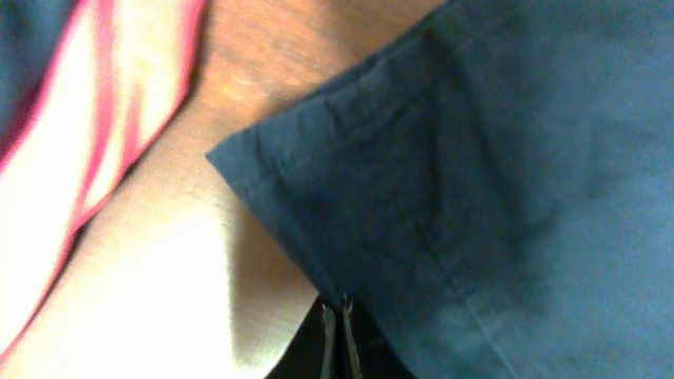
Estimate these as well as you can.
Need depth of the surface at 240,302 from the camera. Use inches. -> 4.3in
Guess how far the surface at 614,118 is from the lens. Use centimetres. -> 11.4cm
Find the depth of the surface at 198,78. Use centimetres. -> 10.4cm
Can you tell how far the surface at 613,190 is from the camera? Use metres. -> 0.115m
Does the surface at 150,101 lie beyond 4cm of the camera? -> Yes
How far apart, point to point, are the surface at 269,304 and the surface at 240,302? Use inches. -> 0.4in
